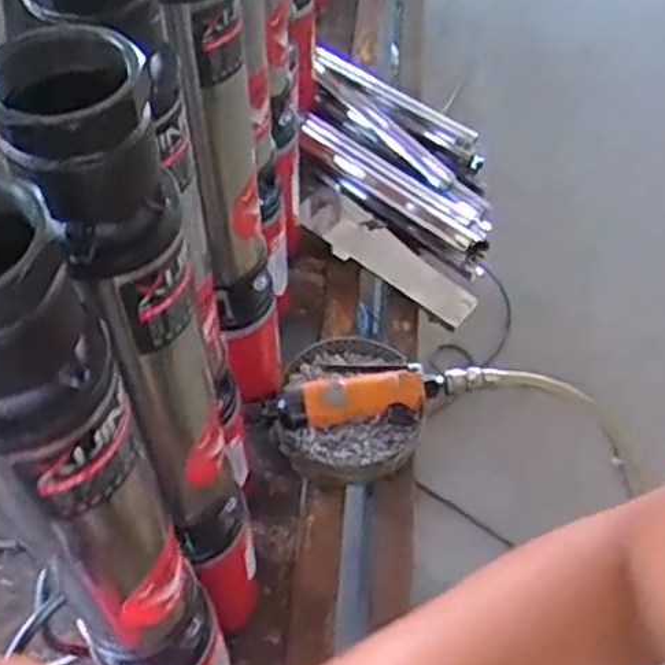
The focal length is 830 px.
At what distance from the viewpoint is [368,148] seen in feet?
3.363

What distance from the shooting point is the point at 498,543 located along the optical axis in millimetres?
1776

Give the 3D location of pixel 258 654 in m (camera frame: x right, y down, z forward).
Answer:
(-0.062, 0.268, 0.693)

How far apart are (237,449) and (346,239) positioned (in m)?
0.341

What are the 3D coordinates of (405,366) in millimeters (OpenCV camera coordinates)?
(69, 32, 778)

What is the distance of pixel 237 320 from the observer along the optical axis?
0.661 meters

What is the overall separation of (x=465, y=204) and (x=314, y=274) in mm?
201

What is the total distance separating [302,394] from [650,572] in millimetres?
404

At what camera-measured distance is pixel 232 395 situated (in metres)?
0.640

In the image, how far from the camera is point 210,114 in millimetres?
506

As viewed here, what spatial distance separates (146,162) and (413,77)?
3.644 feet

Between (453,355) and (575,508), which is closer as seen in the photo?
(575,508)

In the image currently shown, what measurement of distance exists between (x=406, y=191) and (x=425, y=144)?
0.293ft

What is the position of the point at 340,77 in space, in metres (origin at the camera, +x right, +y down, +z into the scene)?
(0.011, -0.344, 1.109)

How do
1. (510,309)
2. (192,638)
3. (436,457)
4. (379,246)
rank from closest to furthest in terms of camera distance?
(192,638) → (379,246) → (436,457) → (510,309)

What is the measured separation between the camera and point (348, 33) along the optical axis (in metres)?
1.263

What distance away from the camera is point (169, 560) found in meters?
0.427

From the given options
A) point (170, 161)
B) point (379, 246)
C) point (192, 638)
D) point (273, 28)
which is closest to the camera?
point (170, 161)

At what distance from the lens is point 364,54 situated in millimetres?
1227

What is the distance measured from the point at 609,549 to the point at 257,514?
0.425 meters

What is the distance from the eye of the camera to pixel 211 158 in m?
0.532

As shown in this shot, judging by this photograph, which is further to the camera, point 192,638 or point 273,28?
point 273,28
